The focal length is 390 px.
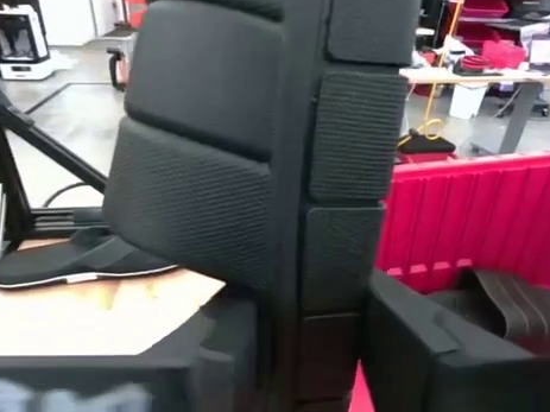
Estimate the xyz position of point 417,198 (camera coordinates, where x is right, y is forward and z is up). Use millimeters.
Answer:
(162, 440, 8)

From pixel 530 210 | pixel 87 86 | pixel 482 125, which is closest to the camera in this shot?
pixel 530 210

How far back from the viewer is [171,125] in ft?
0.256

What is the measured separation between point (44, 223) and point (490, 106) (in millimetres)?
4392

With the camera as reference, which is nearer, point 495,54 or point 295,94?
point 295,94

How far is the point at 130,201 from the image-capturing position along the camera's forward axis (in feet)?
0.270

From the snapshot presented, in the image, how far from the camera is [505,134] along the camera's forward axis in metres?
3.074

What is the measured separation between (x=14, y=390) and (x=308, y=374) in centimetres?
6.6

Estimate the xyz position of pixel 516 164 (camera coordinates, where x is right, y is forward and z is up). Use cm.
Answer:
(27.7, 44.4, 4.8)

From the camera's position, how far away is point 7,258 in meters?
0.560

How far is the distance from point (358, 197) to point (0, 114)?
1.988 ft

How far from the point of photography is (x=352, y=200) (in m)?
0.080

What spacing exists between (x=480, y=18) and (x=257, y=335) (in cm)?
444.9

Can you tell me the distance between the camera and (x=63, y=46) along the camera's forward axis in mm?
5189

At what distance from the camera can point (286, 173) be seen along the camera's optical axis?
0.251ft

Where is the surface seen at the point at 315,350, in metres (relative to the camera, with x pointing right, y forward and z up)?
(0.009, 0.086, -0.033)

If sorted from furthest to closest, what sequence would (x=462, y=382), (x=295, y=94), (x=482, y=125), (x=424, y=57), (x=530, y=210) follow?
1. (x=482, y=125)
2. (x=424, y=57)
3. (x=530, y=210)
4. (x=295, y=94)
5. (x=462, y=382)

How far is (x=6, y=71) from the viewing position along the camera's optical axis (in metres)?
4.462

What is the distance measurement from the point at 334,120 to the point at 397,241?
16.46 inches

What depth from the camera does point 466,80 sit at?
85.82 inches

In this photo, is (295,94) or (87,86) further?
(87,86)

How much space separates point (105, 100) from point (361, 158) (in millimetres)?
4501

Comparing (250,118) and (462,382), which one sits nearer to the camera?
(462,382)
